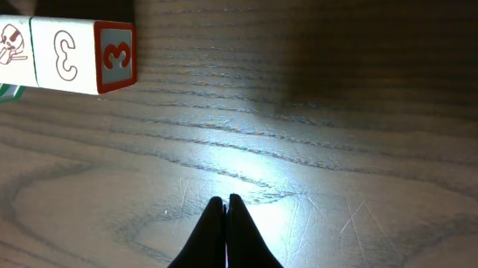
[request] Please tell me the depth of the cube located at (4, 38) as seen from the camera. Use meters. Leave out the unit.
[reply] 0.117
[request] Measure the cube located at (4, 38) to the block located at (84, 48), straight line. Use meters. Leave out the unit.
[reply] 0.039
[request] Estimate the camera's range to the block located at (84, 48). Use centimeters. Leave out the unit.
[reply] 10.9
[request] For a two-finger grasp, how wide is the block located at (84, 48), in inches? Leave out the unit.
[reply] 1.1
